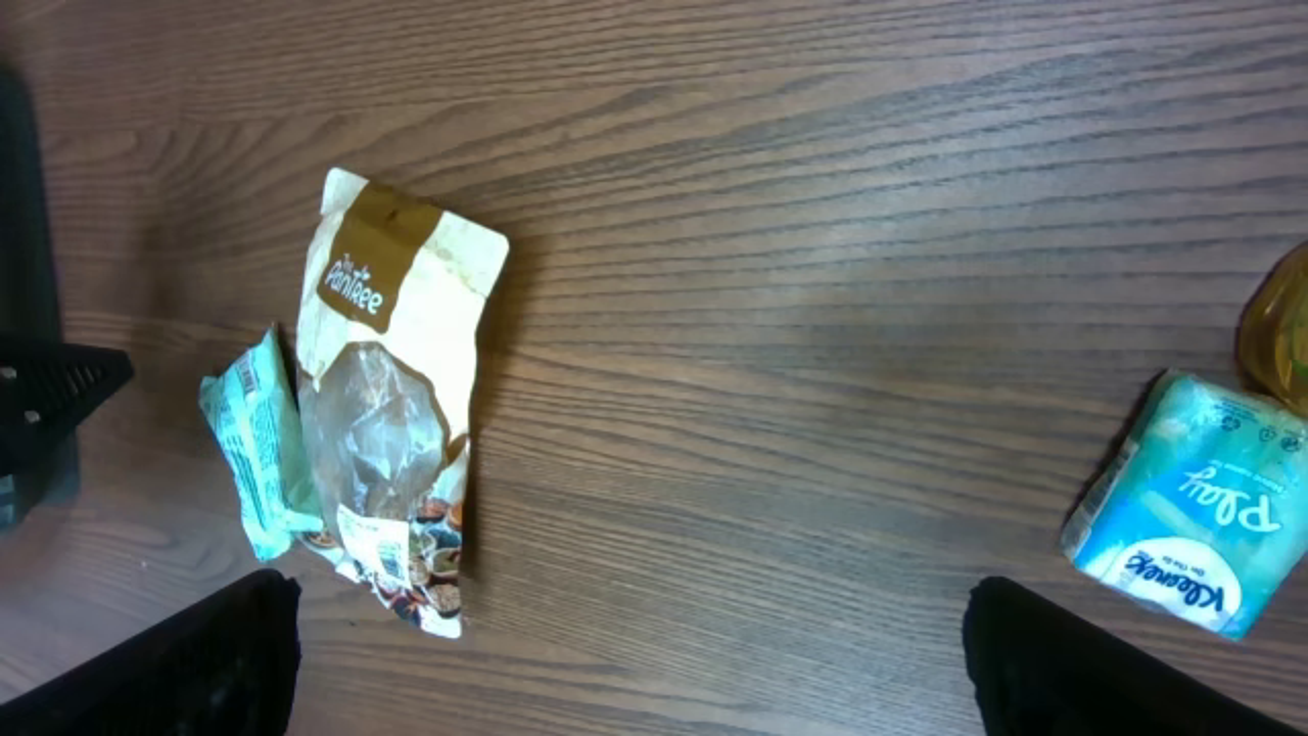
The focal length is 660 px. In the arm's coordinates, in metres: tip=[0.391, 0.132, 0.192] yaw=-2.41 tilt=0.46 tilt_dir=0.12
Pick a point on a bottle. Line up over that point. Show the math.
Bottle: pixel (1274, 326)
Where the gripper would land: (829, 375)
Offset right in the picture ~ 0.141 m
Offset up in the picture ~ 0.028 m
Picture right, in the arm's axes = (cos(yaw), sin(yaw)) = (cos(-2.41), sin(-2.41)) = (-0.744, -0.668)
Picture up, in the arm's axes = (-sin(yaw), cos(yaw)) = (0.668, -0.744)
Move = offset right * picture right + offset up * picture up = 0.141 * (-0.744, -0.668) + 0.028 * (0.668, -0.744) = (-0.086, -0.115) m
Target = tip + move = (0.391, 0.132) + (-0.086, -0.115) = (0.305, 0.017) m
Length of the move = sqrt((-0.086)**2 + (-0.115)**2) = 0.144 m
Lined up before the move (within 0.02 m)? 0.144 >= 0.02, so no
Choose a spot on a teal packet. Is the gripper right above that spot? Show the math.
Teal packet: pixel (248, 407)
Where the gripper would land: (829, 375)
Offset right in the picture ~ -0.328 m
Offset up in the picture ~ -0.042 m
Picture right, in the arm's axes = (cos(yaw), sin(yaw)) = (cos(-2.41), sin(-2.41)) = (-0.744, -0.668)
Picture up, in the arm's axes = (-sin(yaw), cos(yaw)) = (0.668, -0.744)
Move = offset right * picture right + offset up * picture up = -0.328 * (-0.744, -0.668) + (-0.042) * (0.668, -0.744) = (0.216, 0.250) m
Target = tip + move = (0.391, 0.132) + (0.216, 0.250) = (0.607, 0.382) m
Length of the move = sqrt(0.216**2 + 0.250**2) = 0.330 m
Lined up (within 0.02 m)? 0.330 >= 0.02, so no
